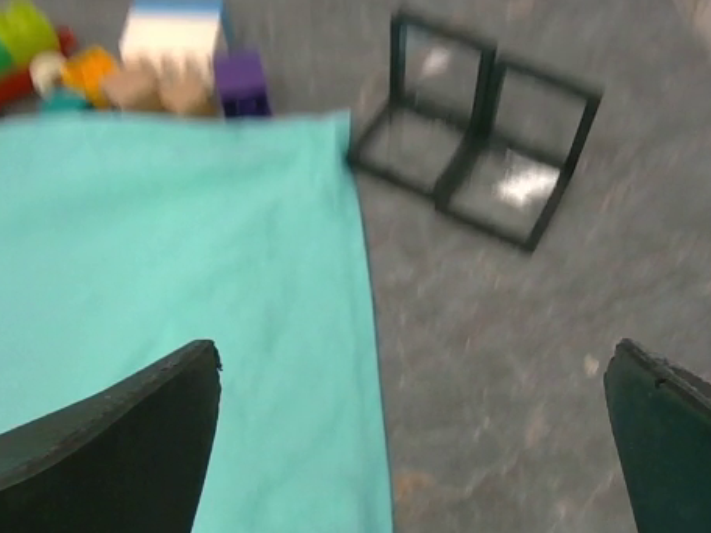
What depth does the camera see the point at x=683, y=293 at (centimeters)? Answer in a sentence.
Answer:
Seen from the camera, the point at x=683, y=293 lies at a depth of 39.8 cm.
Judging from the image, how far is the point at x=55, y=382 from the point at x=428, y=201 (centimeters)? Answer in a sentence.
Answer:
The actual distance between the point at x=55, y=382 and the point at x=428, y=201 is close to 24.3 cm.
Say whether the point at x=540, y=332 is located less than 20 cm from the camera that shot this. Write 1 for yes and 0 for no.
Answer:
0
